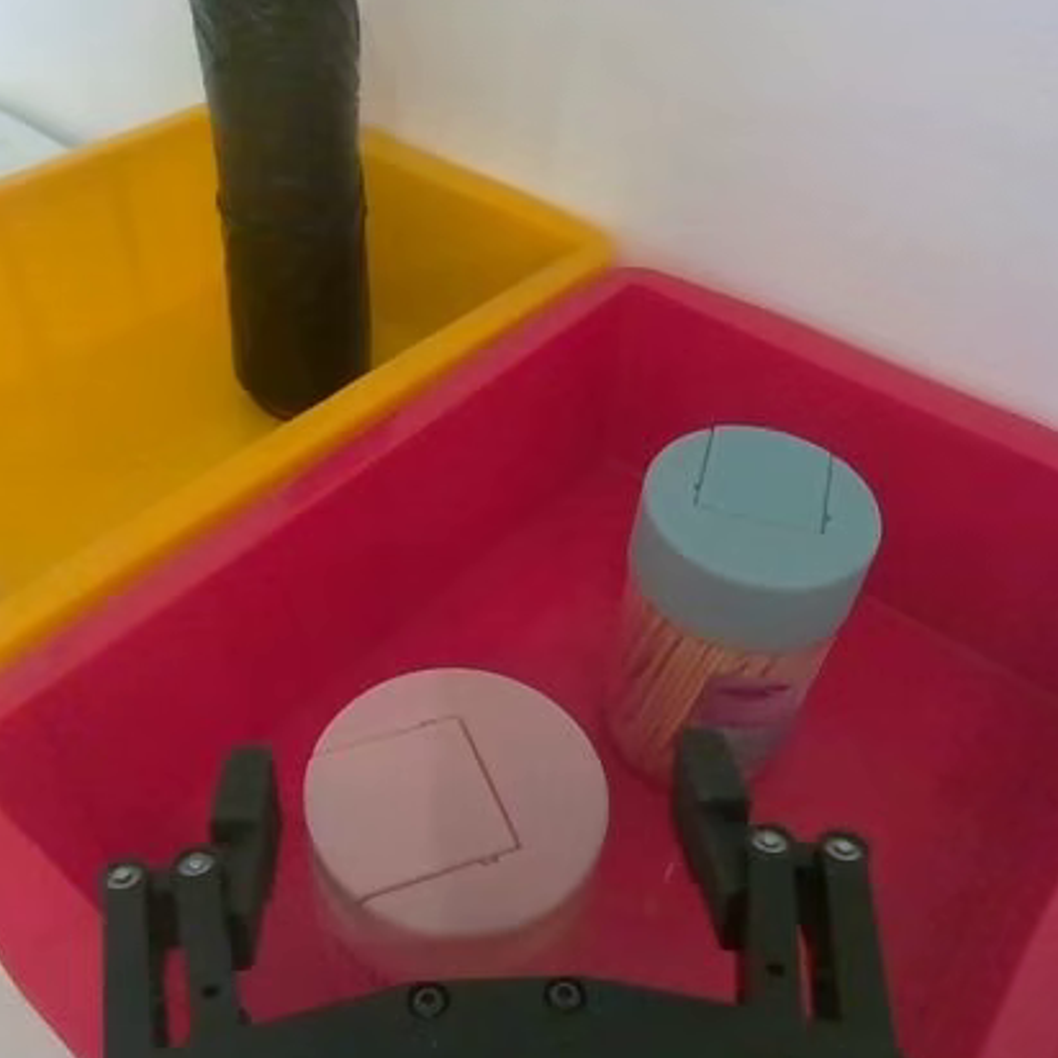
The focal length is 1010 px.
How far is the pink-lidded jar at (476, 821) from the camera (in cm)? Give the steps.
Physical size ≈ 4.6 cm
Opposite edges: (310, 829), (605, 816)
Size in pixels = √((605 - 310)² + (829 - 816)²) = 295 px
Depth = focal length · physical size / size in pixels = 1010 · 4.6 / 295 = 15.7 cm
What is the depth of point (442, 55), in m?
0.323
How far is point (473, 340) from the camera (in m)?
0.271
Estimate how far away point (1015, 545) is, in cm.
25.2
